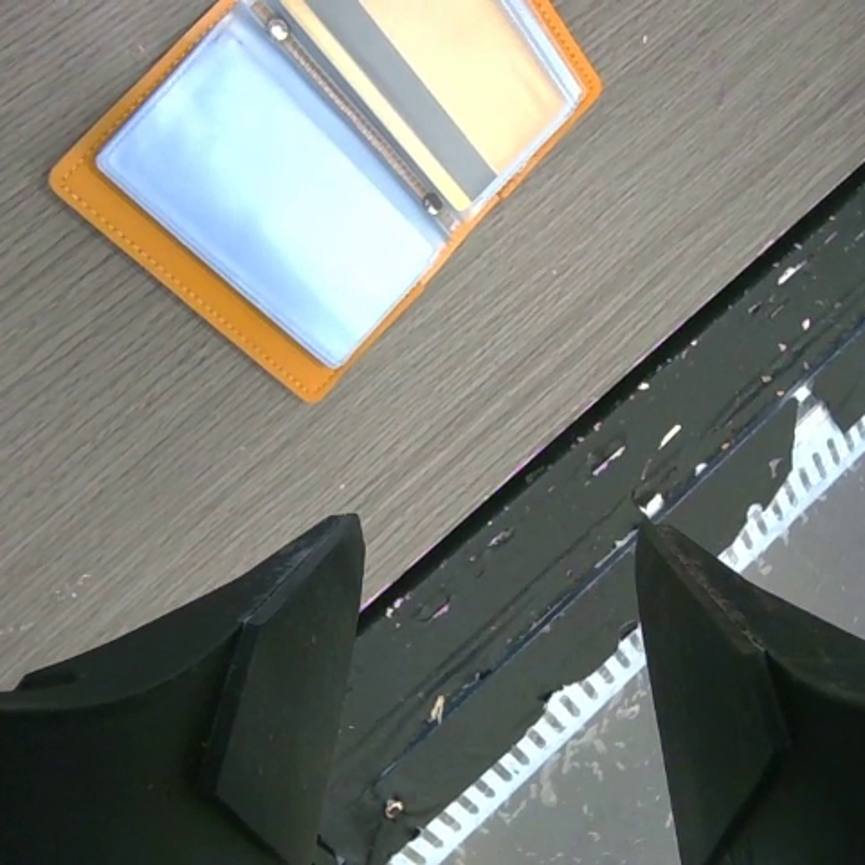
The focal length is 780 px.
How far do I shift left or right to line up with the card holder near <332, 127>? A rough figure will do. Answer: Left: 5 centimetres.
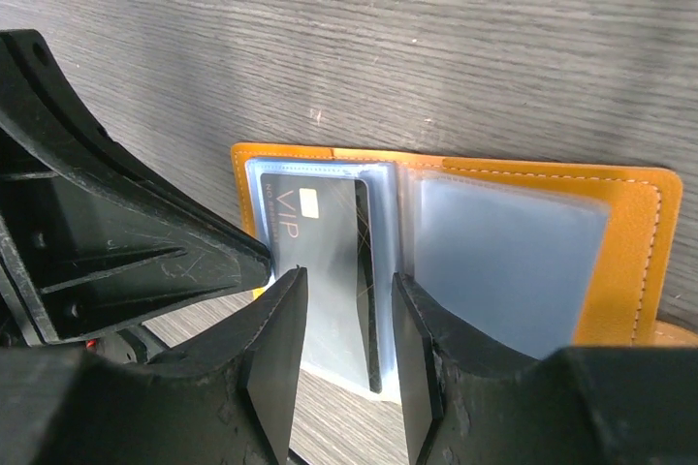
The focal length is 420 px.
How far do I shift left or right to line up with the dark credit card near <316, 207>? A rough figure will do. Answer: Left: 1 centimetre.
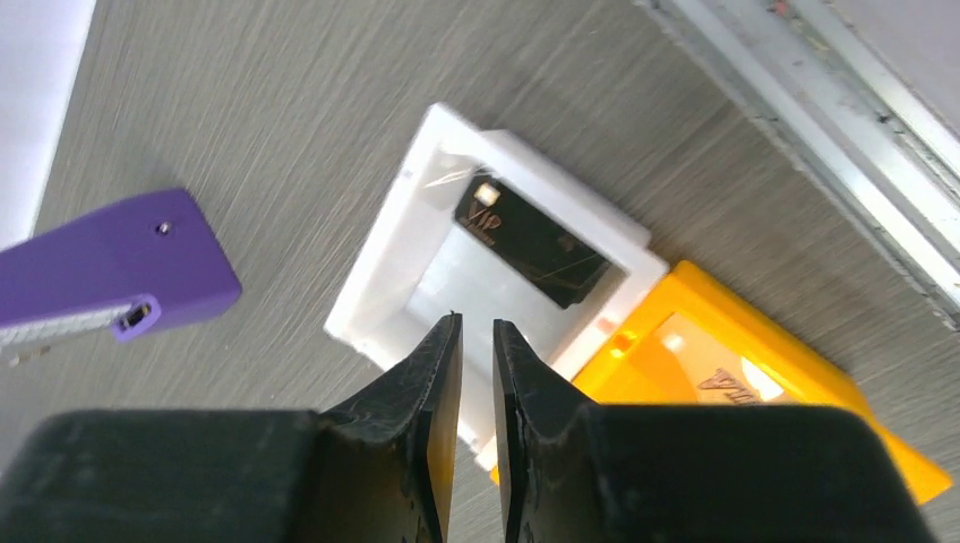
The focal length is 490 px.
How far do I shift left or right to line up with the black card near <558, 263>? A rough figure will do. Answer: Right: 4 centimetres.
